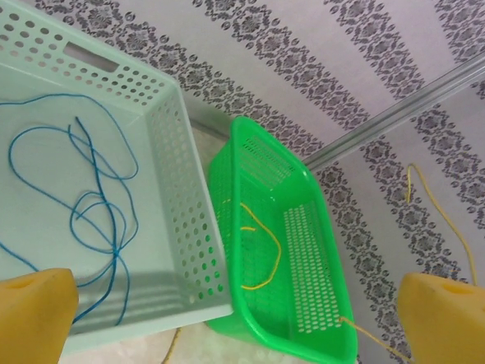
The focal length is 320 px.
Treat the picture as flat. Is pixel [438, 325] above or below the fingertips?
Below.

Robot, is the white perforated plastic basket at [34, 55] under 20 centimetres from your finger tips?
No.

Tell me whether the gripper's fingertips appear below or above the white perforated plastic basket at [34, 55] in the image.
Below.

